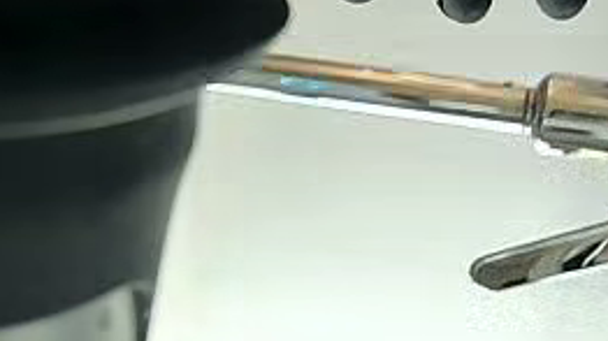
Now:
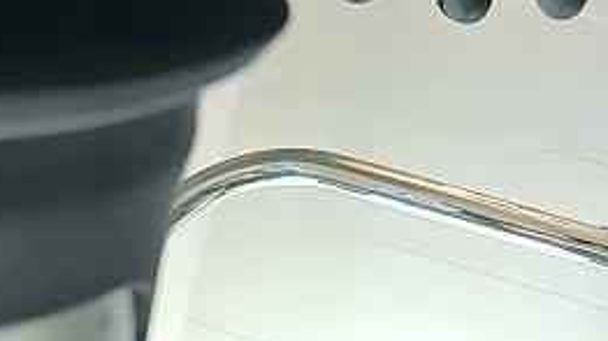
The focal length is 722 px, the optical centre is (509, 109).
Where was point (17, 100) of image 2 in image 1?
on the gripper
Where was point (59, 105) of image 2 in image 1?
on the gripper
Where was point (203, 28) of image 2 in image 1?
on the gripper
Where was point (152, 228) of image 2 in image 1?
on the gripper
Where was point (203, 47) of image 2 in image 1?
on the gripper
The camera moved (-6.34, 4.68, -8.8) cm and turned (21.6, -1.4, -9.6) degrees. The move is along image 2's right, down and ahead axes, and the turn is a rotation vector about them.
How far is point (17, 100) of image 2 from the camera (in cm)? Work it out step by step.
In image 1: it moves with the camera, so can't triangulate
Depth ≈ 5.1 cm
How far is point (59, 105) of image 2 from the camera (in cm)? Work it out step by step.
In image 1: it moves with the camera, so can't triangulate
Depth ≈ 5.3 cm
